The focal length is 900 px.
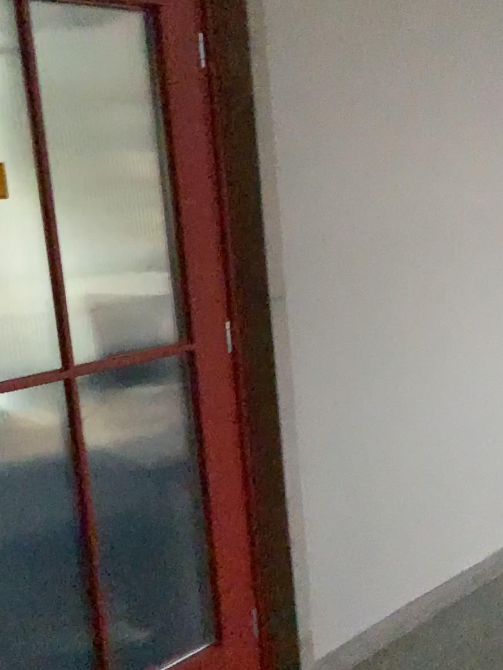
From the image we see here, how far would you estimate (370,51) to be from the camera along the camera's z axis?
281cm

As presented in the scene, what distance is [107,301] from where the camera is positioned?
234cm

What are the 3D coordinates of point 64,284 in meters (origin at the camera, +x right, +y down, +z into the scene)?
(-0.45, -0.12, 2.18)

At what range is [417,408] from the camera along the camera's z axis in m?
3.08

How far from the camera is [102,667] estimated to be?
2.30 m

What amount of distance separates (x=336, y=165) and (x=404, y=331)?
24.5 inches

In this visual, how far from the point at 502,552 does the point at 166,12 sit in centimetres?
236

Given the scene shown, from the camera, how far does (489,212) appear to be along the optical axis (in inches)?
131

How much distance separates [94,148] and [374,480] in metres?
1.41

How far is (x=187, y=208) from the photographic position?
97.4 inches

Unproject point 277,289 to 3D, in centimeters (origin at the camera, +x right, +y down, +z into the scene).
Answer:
(7, -13, 255)

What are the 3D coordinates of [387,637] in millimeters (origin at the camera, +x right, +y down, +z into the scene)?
(449, 999, 2960)

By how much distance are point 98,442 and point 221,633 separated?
2.18ft

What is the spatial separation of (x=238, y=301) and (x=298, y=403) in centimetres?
36

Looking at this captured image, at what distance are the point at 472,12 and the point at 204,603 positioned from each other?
219cm

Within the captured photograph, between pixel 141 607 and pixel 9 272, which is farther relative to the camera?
pixel 141 607

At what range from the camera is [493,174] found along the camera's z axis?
10.9 ft

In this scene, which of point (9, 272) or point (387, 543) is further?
point (387, 543)

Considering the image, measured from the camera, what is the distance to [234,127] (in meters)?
2.51

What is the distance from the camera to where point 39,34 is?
2.10 m
